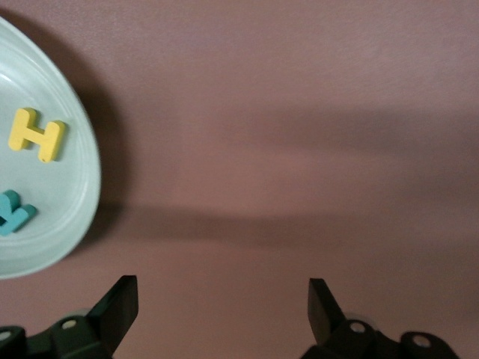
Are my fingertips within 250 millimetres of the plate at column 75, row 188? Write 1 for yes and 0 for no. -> 1
